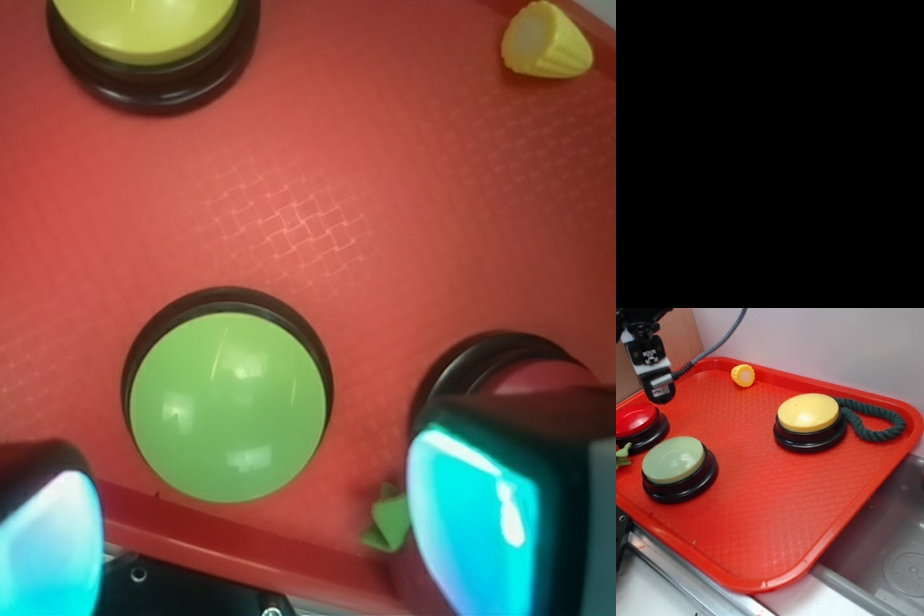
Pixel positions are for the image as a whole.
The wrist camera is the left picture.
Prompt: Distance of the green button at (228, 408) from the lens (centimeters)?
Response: 14.8 centimeters.

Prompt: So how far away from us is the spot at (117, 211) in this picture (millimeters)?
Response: 168 millimeters.

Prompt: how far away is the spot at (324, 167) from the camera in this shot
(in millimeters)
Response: 184 millimeters.

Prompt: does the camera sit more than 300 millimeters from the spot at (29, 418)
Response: No.

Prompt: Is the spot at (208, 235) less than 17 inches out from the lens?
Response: Yes.

